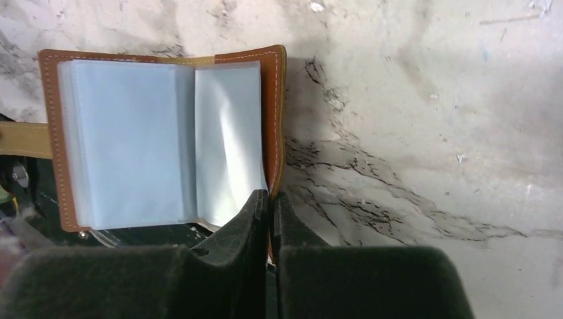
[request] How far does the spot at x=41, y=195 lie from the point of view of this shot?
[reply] 31.0 cm
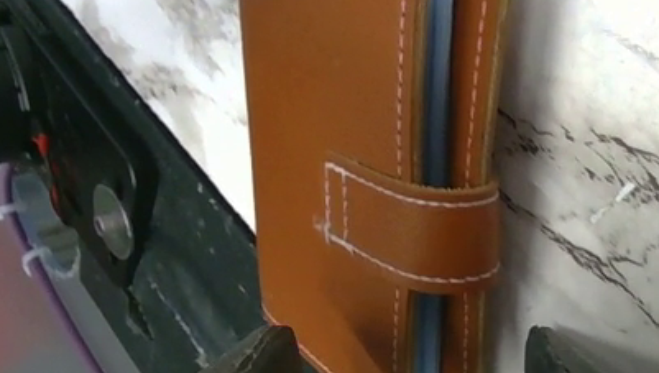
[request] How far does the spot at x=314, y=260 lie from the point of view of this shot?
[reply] 16.7 cm
